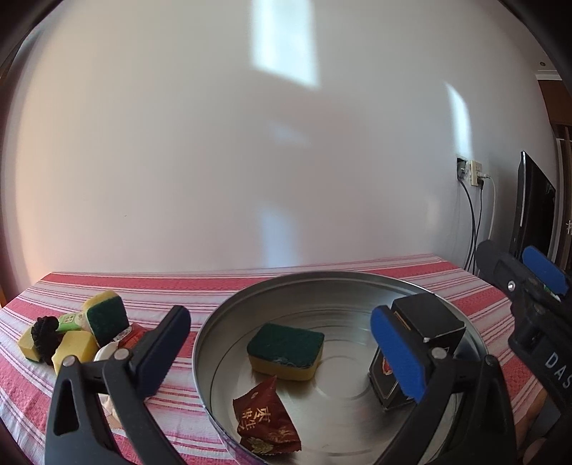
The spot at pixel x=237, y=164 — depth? 0.39 m
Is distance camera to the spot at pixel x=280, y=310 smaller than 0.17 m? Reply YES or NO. NO
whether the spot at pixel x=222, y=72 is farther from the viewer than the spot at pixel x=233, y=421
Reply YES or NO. YES
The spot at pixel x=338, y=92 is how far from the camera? 0.37 m
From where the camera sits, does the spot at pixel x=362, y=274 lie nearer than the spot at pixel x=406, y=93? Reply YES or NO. YES
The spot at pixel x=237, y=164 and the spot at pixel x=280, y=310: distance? 0.27 m
